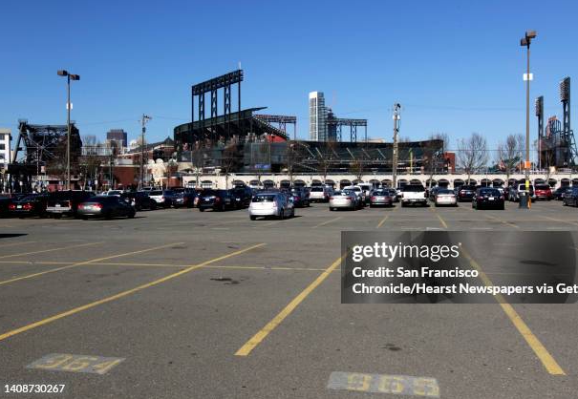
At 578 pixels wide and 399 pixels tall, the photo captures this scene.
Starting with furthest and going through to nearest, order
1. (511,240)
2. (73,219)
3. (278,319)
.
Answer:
(73,219) > (511,240) > (278,319)

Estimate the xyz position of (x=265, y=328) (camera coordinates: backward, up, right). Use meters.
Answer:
(-6.70, -1.56, -0.29)

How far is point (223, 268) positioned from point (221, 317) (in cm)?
423

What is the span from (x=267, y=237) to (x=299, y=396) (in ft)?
46.2

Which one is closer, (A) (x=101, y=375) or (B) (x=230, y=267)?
(A) (x=101, y=375)

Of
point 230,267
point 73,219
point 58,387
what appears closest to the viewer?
point 58,387

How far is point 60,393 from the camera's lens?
4661 mm

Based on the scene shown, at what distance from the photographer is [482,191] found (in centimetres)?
3726

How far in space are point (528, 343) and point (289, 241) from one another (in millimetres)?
11466

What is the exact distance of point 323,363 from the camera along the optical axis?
5378 mm

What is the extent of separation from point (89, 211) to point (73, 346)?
26.8 metres

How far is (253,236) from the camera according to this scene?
19092 millimetres

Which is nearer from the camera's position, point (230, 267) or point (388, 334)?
point (388, 334)

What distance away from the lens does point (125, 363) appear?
541 centimetres

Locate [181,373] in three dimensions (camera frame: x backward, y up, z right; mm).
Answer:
(-5111, -1605, -993)

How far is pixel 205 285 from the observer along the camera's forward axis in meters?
9.54

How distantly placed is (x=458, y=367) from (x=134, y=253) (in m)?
10.6

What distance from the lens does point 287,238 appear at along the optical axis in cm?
1822

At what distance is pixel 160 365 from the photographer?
5345 mm

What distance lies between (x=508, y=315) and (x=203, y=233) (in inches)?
575

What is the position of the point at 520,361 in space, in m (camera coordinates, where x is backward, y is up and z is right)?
(-5.40, -1.57, 2.25)

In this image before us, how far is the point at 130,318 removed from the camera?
23.7ft

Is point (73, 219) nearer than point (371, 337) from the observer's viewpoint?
No
